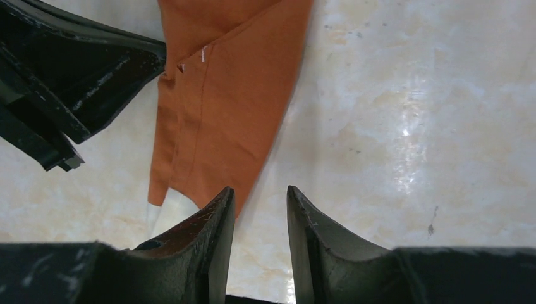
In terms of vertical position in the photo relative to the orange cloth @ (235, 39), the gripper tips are further down.
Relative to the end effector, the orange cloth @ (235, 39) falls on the left.
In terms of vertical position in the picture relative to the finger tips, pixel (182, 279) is further down.
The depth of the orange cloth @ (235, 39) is 183mm.
